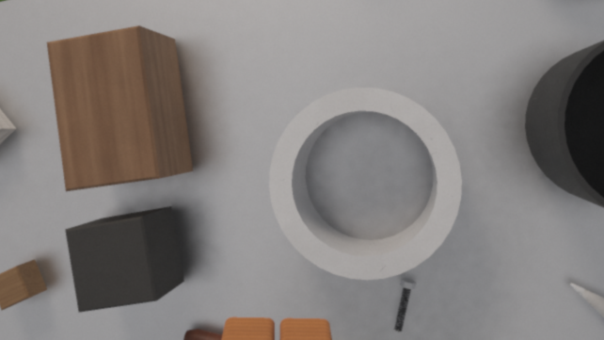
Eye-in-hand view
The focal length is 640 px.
The approach depth from the fingertips to the block at <18, 284> is about 0.269 m.
The approach depth from the fingertips to the block at <119, 107> is about 0.232 m.
The approach depth from the fingertips to the bolt at <404, 302> is about 0.240 m.
The approach depth from the fingertips to the roll of tape at <340, 245> is about 0.224 m.
